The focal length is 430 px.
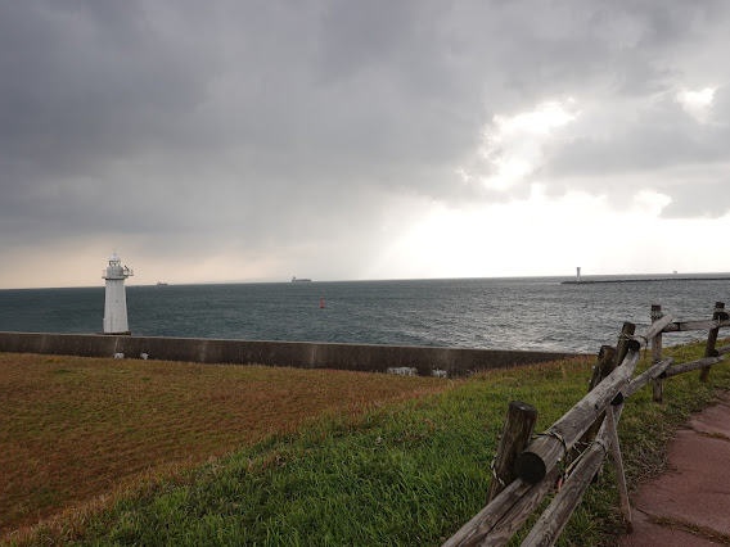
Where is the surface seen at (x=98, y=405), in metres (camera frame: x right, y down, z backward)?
(-7.43, 3.69, -11.93)

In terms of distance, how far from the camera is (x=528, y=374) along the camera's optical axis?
398 inches

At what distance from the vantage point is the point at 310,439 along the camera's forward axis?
6488 mm

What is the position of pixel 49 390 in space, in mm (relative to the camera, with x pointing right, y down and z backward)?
(-9853, 3690, -13384)

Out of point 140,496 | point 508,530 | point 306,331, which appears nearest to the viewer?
point 508,530

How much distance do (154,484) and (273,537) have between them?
2537mm

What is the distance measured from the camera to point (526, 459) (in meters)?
2.28

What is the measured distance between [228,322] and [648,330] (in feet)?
200

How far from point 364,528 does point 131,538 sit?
2.37 meters

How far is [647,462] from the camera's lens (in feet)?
15.3

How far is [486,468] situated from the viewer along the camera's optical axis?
4519 mm

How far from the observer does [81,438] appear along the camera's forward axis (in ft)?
30.9

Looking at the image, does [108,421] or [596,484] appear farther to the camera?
[108,421]

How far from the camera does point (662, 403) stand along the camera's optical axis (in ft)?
21.2

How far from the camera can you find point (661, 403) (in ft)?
21.2

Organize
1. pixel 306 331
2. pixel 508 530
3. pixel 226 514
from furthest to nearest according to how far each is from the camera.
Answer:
pixel 306 331, pixel 226 514, pixel 508 530

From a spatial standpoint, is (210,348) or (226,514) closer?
(226,514)

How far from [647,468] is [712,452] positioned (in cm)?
111

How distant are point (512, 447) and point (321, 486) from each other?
3043mm

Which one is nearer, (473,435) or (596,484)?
(596,484)

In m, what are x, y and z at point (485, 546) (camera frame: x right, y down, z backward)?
(0.59, 1.34, -2.08)

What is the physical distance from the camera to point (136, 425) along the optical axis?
1018 cm

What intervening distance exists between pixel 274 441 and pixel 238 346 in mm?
12947
